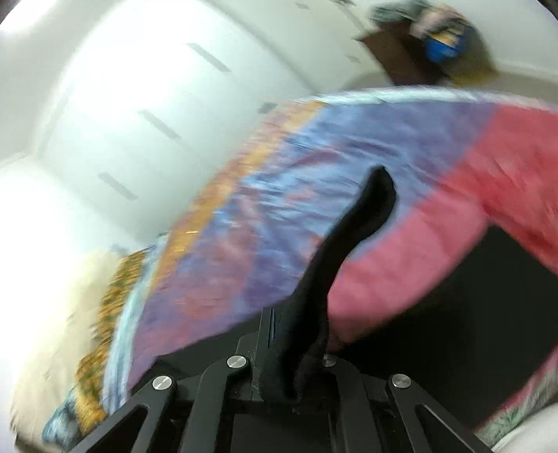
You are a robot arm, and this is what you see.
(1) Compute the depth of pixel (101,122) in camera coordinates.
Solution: 173.1cm
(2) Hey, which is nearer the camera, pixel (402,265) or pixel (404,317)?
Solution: Pixel (404,317)
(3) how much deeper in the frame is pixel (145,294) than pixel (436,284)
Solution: 93.4cm
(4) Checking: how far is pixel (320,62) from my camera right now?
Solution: 222.9cm
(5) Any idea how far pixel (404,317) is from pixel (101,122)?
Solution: 267.1cm
